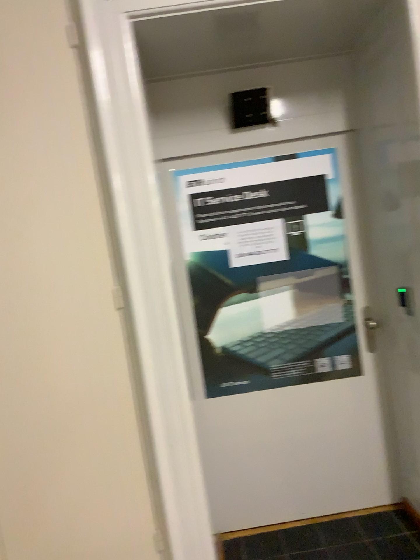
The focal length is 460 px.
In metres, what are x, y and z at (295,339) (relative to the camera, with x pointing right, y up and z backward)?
(0.44, -0.34, -2.39)

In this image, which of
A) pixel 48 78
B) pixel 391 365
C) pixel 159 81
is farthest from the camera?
pixel 391 365

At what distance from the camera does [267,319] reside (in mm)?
2385

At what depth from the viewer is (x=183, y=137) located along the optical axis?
229cm

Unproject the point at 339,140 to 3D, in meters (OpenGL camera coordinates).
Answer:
(0.65, 0.67, -2.32)

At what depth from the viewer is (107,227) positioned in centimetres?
172

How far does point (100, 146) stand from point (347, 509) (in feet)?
7.21

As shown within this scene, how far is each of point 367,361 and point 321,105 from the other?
132cm

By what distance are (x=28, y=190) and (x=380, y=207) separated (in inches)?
63.1

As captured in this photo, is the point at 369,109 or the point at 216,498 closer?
the point at 369,109

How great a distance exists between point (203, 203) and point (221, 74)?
62 centimetres

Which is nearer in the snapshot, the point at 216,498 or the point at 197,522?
the point at 197,522

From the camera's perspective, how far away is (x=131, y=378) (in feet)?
5.76

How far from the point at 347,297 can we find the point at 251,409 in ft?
2.50

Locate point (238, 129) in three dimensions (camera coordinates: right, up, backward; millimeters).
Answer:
(145, 715, -2293)

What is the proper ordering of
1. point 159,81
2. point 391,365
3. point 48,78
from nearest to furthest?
point 48,78 < point 159,81 < point 391,365

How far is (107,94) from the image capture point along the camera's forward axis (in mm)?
1662

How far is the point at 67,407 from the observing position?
5.74 feet

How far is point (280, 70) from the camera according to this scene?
7.37 ft

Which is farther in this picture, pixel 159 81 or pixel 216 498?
pixel 216 498

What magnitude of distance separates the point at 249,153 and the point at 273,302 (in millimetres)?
759

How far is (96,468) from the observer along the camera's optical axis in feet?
5.81

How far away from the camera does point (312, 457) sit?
244 centimetres
